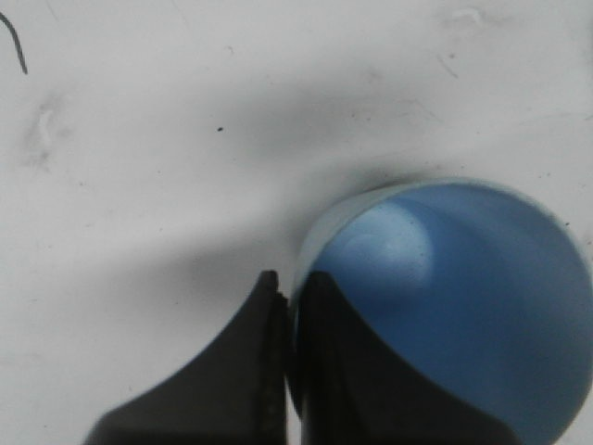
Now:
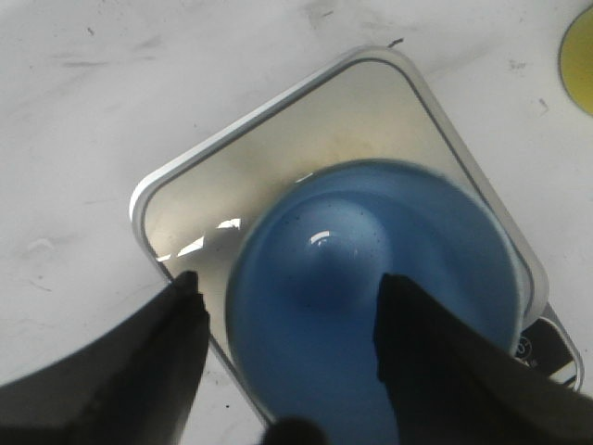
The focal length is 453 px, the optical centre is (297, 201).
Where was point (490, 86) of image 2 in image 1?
out of view
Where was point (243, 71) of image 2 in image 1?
out of view
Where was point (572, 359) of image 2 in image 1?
out of view
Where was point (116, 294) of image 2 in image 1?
[527, 109]
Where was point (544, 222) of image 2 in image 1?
out of view
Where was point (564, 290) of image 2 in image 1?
out of view
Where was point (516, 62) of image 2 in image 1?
out of view
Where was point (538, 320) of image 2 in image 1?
out of view
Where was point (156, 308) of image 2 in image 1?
on the gripper
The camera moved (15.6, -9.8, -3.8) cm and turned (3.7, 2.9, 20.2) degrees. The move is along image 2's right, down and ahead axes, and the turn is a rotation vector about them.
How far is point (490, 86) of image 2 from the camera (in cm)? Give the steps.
Same point in image 1: out of view, so can't triangulate
Depth: about 24.1 cm
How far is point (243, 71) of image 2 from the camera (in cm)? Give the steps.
Same point in image 1: out of view, so can't triangulate
Depth: about 23.0 cm
